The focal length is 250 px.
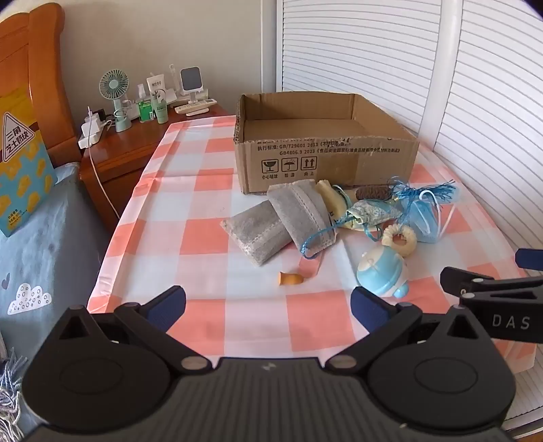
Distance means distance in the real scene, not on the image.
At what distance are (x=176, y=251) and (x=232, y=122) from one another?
1.180ft

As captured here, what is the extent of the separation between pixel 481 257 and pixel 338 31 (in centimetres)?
74.5

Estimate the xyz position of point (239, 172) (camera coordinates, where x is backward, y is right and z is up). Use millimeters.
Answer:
(-307, -37, 69)

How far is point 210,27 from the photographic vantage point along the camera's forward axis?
747 mm

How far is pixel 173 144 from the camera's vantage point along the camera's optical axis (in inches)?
17.69

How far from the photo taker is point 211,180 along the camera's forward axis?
1.186 ft

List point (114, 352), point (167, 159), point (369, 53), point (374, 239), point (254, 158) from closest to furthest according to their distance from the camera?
1. point (114, 352)
2. point (374, 239)
3. point (254, 158)
4. point (167, 159)
5. point (369, 53)

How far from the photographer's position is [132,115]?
718 millimetres

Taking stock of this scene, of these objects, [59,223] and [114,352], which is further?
[59,223]

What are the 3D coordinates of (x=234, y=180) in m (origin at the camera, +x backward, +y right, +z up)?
(-0.359, -0.050, 0.069)

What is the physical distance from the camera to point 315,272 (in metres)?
0.247

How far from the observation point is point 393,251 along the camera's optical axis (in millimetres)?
204

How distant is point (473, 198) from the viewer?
33.0 centimetres

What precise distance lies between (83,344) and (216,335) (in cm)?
15.8

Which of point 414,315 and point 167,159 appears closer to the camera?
point 414,315

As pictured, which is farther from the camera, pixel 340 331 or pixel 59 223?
pixel 59 223

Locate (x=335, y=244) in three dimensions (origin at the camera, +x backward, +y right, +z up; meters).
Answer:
(-0.272, 0.073, -0.018)

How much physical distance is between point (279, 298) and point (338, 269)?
0.068m

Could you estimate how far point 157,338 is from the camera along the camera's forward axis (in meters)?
0.068

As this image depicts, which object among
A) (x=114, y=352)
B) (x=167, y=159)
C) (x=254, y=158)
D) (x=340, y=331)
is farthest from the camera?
(x=167, y=159)

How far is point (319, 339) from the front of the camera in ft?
0.649

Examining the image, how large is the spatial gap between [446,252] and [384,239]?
0.296ft

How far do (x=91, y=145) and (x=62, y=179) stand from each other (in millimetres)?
148
